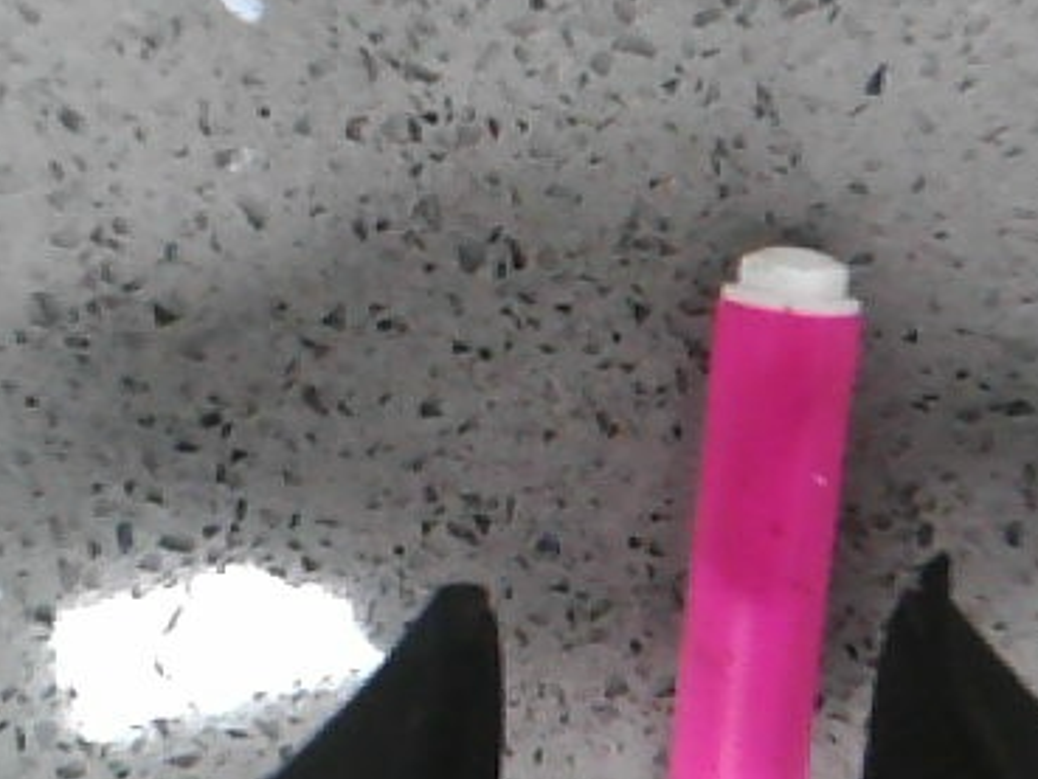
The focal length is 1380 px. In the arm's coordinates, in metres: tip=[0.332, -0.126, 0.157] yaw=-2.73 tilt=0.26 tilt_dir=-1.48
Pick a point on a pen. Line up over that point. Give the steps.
Pen: at (763, 631)
Spot straight below the gripper: (654, 533)
Offset right in the picture ~ 0.011 m
Offset up in the picture ~ -0.007 m
Picture right, in the arm's axes = (cos(yaw), sin(yaw)) = (cos(-2.73), sin(-2.73)) = (-0.916, -0.400)
Picture up, in the arm's axes = (-sin(yaw), cos(yaw)) = (0.400, -0.916)
Move = offset right * picture right + offset up * picture up = 0.011 * (-0.916, -0.400) + (-0.007) * (0.400, -0.916) = (-0.013, 0.002) m
Target = tip + move = (0.332, -0.126) + (-0.013, 0.002) = (0.319, -0.124) m
Distance to move = sqrt((-0.013)**2 + 0.002**2) = 0.013 m
Lined up to begin with (within 0.02 m)? 0.013 < 0.02, so yes
